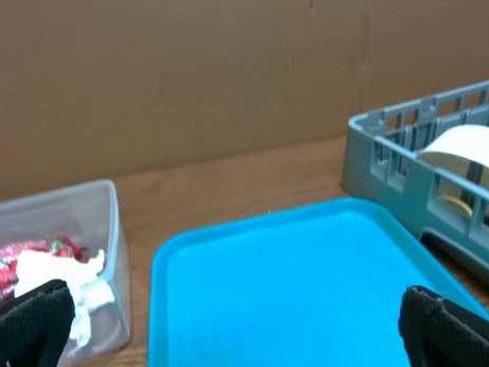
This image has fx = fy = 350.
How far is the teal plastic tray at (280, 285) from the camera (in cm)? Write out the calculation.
Actual size: about 31.5 cm
Edge pixels: (152, 282), (457, 282)
Size in pixels = 457 - 152 = 305 px
Depth = focal length * actual size / size in pixels = 350 * 31.5 / 305 = 36.1 cm
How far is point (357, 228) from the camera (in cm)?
43.9
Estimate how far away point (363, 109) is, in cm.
66.9
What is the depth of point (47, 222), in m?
0.422
